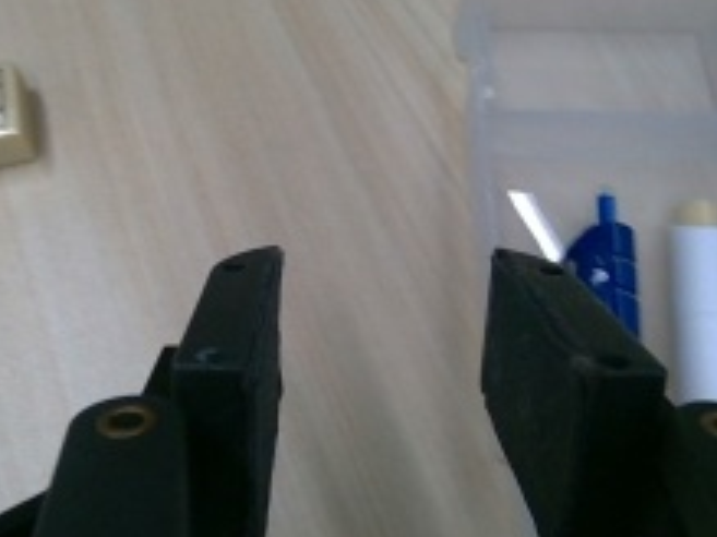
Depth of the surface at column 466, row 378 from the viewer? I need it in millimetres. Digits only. 160
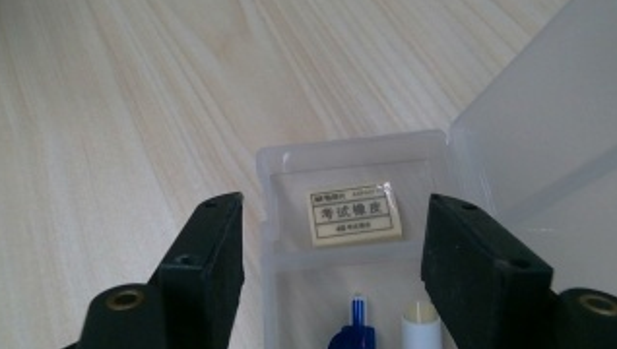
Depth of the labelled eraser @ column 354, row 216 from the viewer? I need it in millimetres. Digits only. 154
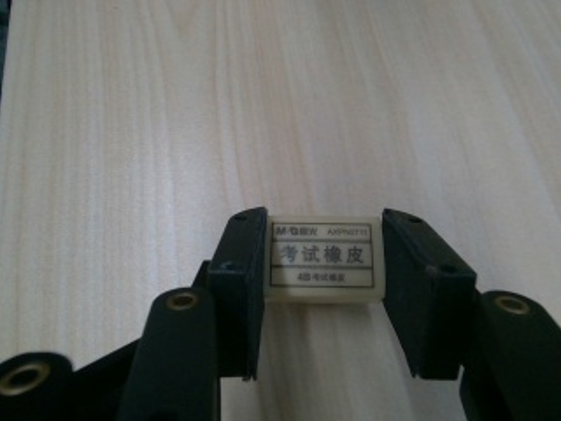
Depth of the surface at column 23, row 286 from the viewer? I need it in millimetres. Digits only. 116
